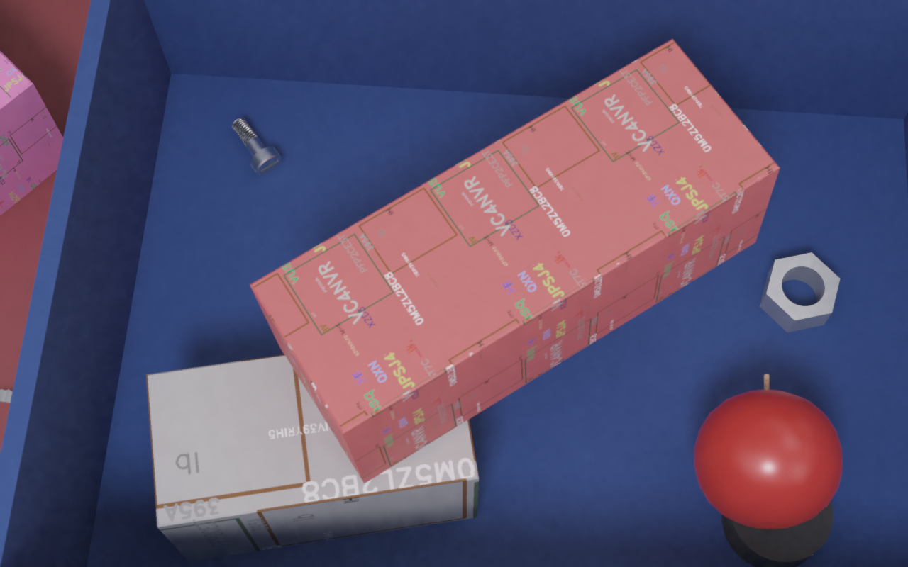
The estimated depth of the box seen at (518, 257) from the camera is 55 centimetres.
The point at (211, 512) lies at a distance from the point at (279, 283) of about 11 centimetres.
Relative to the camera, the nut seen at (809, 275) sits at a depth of 69 centimetres.
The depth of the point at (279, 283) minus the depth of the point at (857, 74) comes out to -15 centimetres.
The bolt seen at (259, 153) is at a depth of 71 centimetres.
